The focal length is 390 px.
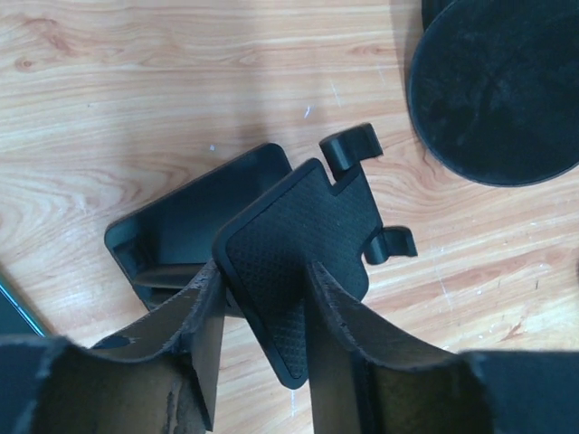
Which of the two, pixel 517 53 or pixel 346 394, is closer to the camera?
pixel 346 394

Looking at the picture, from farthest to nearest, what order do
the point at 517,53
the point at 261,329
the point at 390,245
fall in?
the point at 517,53 > the point at 390,245 > the point at 261,329

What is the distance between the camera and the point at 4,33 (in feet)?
0.602

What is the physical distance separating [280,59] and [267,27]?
0.019 metres

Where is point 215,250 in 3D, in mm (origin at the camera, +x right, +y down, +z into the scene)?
(-24, 11, 128)

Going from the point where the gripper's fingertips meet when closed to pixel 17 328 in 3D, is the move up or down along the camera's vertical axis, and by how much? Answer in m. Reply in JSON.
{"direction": "down", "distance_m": 0.041}

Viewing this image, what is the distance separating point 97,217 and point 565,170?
10.11 inches

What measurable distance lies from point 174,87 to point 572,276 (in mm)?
374

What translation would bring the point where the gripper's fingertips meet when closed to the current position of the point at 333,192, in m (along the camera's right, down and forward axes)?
(0.027, -0.029, 0.018)

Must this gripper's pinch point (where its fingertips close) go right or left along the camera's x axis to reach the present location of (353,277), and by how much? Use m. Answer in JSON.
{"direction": "right", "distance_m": 0.037}

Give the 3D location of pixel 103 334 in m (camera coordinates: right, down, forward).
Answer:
(-0.109, 0.069, 0.223)

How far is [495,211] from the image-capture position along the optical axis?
0.317 metres

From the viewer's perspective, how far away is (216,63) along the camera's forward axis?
223 mm

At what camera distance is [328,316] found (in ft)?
0.306

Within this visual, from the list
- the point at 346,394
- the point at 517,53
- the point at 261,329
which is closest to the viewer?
the point at 346,394

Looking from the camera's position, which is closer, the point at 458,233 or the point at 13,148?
the point at 13,148

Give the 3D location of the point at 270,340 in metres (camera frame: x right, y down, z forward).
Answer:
(-0.007, 0.044, 0.138)

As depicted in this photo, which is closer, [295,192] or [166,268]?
[295,192]

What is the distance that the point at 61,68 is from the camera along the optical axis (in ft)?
0.638

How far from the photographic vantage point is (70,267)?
0.691 feet

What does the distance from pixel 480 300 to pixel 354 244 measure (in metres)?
0.208

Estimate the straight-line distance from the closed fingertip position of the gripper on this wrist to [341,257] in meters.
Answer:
0.036

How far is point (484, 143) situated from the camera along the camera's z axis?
0.800 ft

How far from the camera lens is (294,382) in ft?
0.474

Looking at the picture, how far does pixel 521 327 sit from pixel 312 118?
26.7cm

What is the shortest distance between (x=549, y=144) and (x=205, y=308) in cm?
21.2

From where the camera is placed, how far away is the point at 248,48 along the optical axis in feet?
0.746
